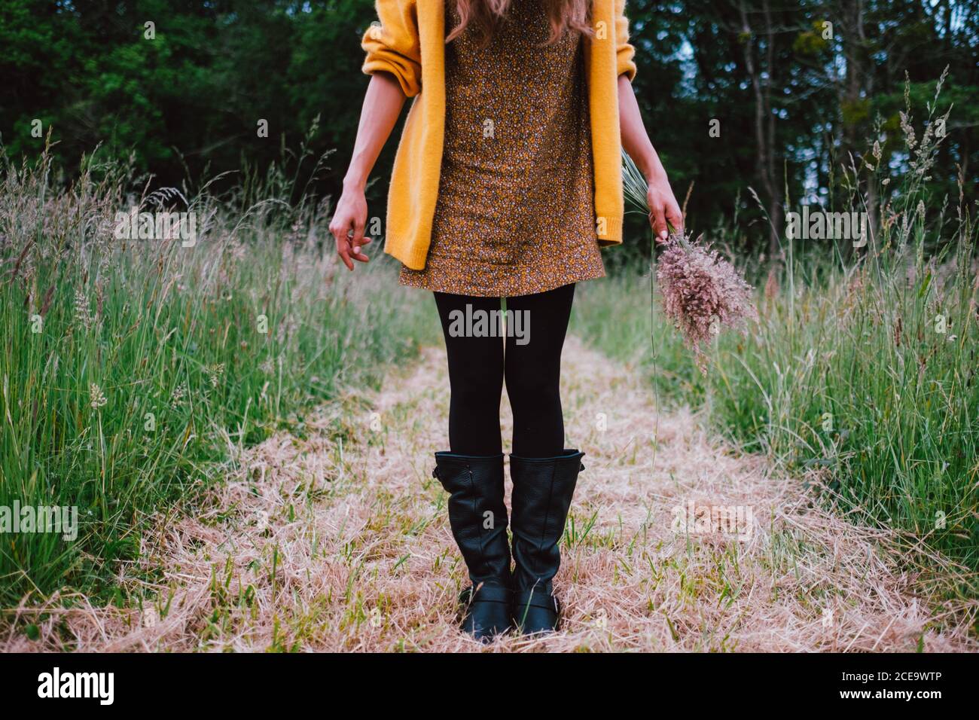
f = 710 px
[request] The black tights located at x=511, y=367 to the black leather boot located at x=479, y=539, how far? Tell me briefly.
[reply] Estimated: 0.35 m.
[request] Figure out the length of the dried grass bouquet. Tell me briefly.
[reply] Roughly 0.49 m at its longest.
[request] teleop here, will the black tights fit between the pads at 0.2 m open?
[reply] no
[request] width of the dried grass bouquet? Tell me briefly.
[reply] It measures about 0.16 m.
